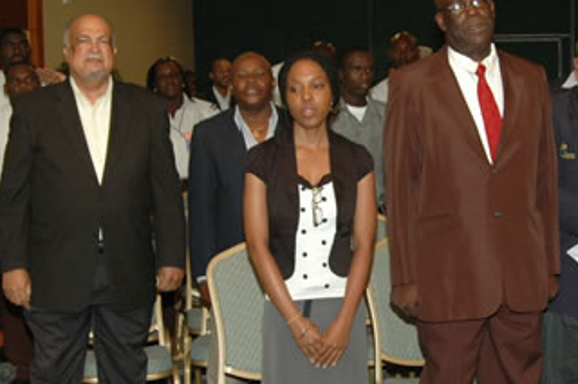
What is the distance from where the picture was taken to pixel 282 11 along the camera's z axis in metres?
15.2

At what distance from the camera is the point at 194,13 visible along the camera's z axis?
15506 mm

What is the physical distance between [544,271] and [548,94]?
607 millimetres

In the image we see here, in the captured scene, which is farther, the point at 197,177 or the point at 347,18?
the point at 347,18

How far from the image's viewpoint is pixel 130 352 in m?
4.27

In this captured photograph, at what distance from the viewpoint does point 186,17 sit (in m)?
15.1

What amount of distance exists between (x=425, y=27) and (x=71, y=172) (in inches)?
446

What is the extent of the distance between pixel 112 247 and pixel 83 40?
0.77 m

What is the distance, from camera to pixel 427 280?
3528 millimetres

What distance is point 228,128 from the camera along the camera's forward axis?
4720 mm

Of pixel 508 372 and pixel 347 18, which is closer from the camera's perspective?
pixel 508 372

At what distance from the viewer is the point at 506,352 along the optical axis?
3.60m

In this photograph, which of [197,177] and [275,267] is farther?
[197,177]

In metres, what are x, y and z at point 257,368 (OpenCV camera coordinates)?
(-0.12, 0.66, 4.02)

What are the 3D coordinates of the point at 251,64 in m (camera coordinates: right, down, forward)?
(-0.16, -0.57, 4.86)

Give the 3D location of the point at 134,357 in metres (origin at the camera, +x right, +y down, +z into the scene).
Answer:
(-0.61, 0.66, 4.28)

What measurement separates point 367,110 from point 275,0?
9.41 m

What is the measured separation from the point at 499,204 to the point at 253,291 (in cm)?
107

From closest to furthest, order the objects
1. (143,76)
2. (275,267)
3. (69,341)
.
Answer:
(275,267) → (69,341) → (143,76)

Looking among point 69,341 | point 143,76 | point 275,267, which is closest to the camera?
point 275,267

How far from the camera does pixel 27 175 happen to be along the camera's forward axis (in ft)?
13.3

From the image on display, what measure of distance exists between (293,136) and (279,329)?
2.10ft

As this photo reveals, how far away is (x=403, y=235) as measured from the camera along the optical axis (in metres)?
3.55
